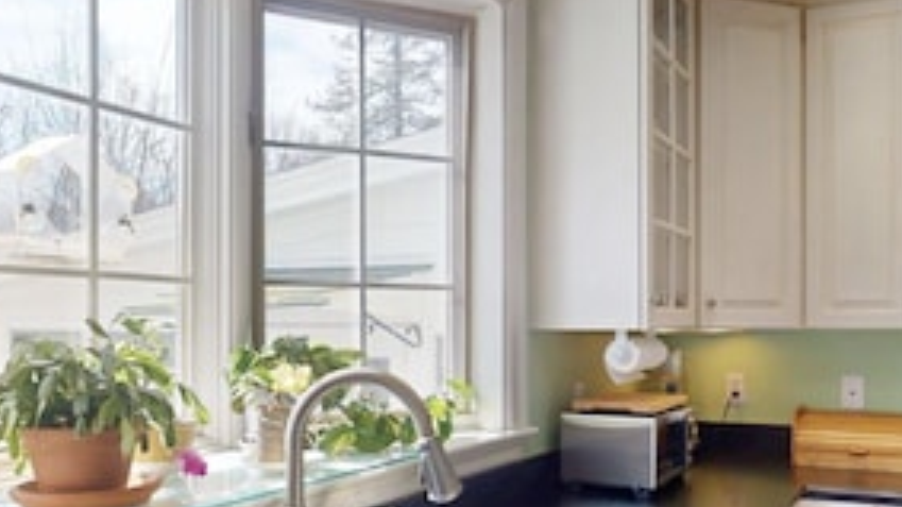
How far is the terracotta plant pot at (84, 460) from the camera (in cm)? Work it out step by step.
Endpoints: (25, 459), (133, 459)
Physical size ≈ 14.6 cm
Size in pixels = 133 - 25 = 108 px
Focal length ≈ 840 px
Depth = focal length * physical size / size in pixels = 840 * 14.6 / 108 = 113.6 cm
